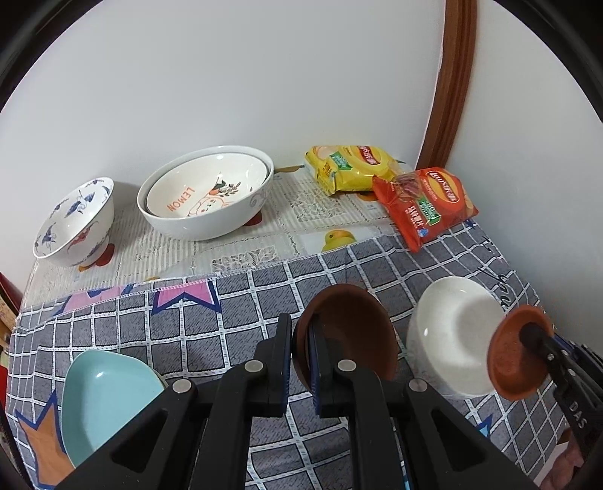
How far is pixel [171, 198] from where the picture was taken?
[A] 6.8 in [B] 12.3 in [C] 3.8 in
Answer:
B
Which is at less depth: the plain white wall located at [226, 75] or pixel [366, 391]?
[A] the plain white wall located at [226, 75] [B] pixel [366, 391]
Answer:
B
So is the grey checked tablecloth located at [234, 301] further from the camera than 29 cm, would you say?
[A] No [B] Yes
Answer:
A
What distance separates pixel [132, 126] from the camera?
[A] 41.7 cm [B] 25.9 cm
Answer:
B
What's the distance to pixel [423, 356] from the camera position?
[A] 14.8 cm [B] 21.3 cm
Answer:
A
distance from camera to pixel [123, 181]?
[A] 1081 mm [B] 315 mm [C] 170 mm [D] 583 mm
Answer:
B
